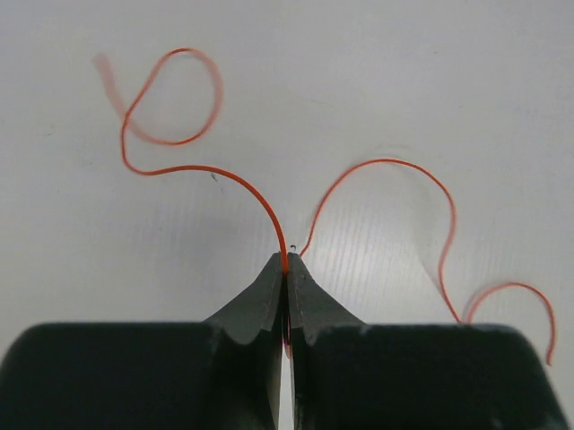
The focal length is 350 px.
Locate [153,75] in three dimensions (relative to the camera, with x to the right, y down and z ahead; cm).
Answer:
(-8.4, -10.3, 24.1)

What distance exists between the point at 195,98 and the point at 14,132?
0.12 metres

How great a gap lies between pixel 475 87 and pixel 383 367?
10.93 inches

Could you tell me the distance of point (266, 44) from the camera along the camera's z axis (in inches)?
9.55

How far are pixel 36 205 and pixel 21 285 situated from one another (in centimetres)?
5.5

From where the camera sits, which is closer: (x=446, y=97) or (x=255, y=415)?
(x=255, y=415)

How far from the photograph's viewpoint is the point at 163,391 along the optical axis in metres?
0.03

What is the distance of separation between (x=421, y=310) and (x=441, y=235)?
5.5cm

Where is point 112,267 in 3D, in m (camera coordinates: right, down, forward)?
(-0.111, 0.030, 0.240)

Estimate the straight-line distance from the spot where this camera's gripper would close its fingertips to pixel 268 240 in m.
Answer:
0.09

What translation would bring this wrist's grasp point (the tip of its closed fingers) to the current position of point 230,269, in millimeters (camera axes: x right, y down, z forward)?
(-30, 14, 92)

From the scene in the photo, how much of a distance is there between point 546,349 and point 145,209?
305 millimetres

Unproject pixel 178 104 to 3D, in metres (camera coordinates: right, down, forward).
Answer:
(-0.067, -0.083, 0.241)

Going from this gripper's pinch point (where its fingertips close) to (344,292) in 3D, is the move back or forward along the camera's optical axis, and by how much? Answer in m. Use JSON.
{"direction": "forward", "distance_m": 0.093}

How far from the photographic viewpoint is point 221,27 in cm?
24.2

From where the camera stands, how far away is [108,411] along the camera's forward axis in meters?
0.03

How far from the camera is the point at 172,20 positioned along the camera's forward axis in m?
0.24

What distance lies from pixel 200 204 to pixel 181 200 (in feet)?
0.04

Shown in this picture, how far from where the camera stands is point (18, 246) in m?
0.24

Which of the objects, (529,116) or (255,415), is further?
(529,116)

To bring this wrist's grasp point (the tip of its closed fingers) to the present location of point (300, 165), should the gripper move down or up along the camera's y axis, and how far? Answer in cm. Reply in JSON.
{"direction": "up", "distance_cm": 5.8}

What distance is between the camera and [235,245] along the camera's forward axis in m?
0.24

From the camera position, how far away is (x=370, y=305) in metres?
0.24

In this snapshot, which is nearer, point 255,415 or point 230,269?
point 255,415

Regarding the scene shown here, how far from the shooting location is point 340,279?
0.796 feet
